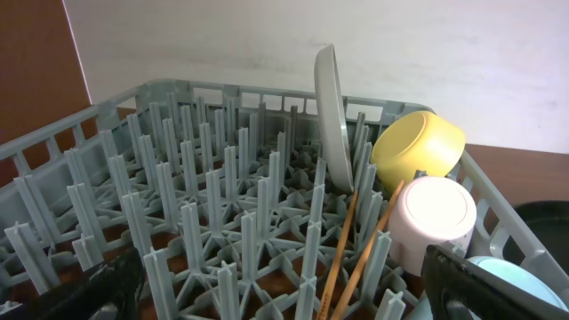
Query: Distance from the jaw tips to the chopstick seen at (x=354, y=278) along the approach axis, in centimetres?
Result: 10.3
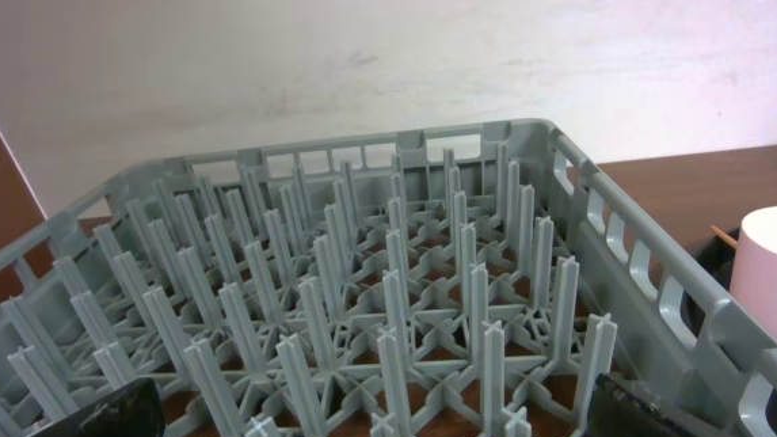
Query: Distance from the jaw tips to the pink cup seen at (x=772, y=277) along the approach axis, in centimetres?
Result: 15.2
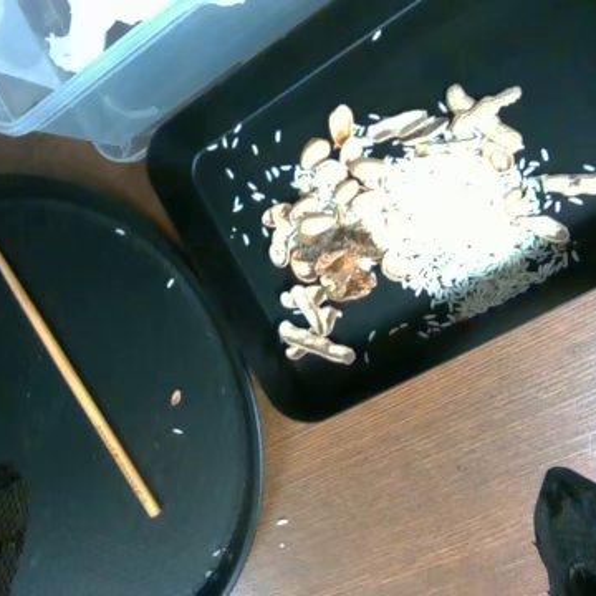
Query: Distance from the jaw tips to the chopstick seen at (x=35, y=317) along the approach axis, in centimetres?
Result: 26.8
